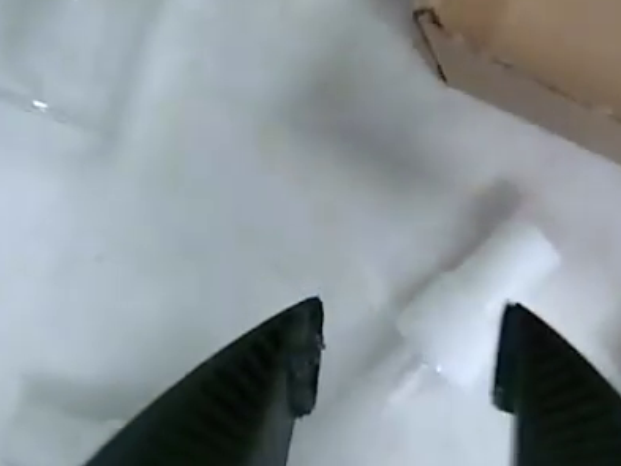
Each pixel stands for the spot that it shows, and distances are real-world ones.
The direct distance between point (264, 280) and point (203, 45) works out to 68 millimeters.
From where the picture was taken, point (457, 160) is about 181 millimeters away.
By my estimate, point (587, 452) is 94 millimeters from the camera.
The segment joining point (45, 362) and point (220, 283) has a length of 57 millimeters.
